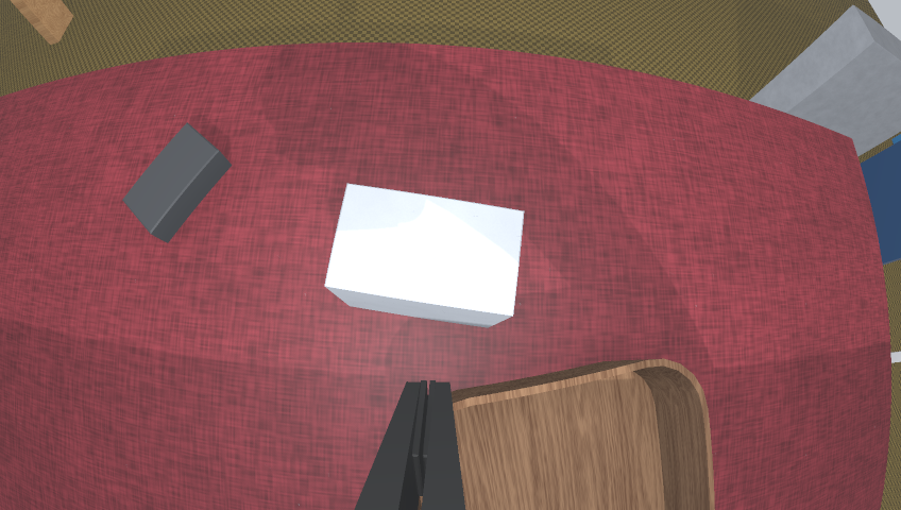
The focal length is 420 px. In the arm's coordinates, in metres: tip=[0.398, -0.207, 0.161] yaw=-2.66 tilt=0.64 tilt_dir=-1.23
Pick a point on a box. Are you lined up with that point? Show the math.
Box: pixel (426, 256)
Where the gripper would land if it went straight down: (423, 376)
Offset right in the image ≈ 0.001 m
Offset up in the image ≈ 0.066 m
Image right, in the arm's axes = (cos(yaw), sin(yaw)) = (cos(-2.66), sin(-2.66)) = (-0.886, -0.463)
Image up, in the arm's axes = (-sin(yaw), cos(yaw)) = (0.463, -0.886)
Move = offset right · image right + offset up · image up = 0.001 · (-0.886, -0.463) + 0.066 · (0.463, -0.886) = (0.030, -0.059) m
Goal = tip + move = (0.398, -0.207) + (0.030, -0.059) = (0.428, -0.266) m
Distance to move = √(0.030² + (-0.059)²) = 0.066 m
Lined up (within 0.02 m)? 0.066 ≥ 0.02, so no
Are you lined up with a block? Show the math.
Block: pixel (175, 183)
Where the gripper would land if it went straight down: (423, 376)
Offset right in the image ≈ -0.197 m
Offset up in the image ≈ 0.135 m
Image right, in the arm's axes = (cos(yaw), sin(yaw)) = (cos(-2.66), sin(-2.66)) = (-0.886, -0.463)
Image up, in the arm's axes = (-sin(yaw), cos(yaw)) = (0.463, -0.886)
Move = offset right · image right + offset up · image up = -0.197 · (-0.886, -0.463) + 0.135 · (0.463, -0.886) = (0.237, -0.028) m
Goal = tip + move = (0.398, -0.207) + (0.237, -0.028) = (0.635, -0.235) m
Distance to move = √(0.237² + (-0.028)²) = 0.239 m
Lined up (within 0.02 m)? 0.239 ≥ 0.02, so no
